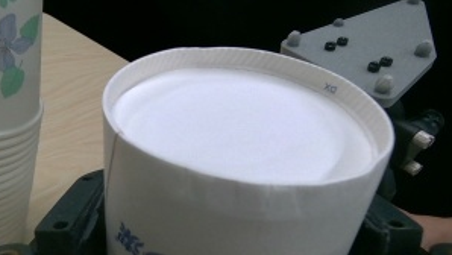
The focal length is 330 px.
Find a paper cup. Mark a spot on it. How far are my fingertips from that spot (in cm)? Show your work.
Where the fingertips would meet: at (208, 192), depth ≈ 11.4 cm
Paper cup: at (222, 213), depth ≈ 5.1 cm
Ahead = object depth - fingertip depth = 5.1 - 11.4 = -6.3 cm
Right of the fingertips ≈ -0.3 cm
Down from the fingertips ≈ -0.1 cm
Distance = √(ahead² + right² + down²) = √((-6.3)² + (-0.3)² + (-0.1)²) = 6.3 cm
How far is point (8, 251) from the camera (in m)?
0.067
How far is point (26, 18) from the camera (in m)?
0.130
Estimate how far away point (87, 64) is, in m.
0.495
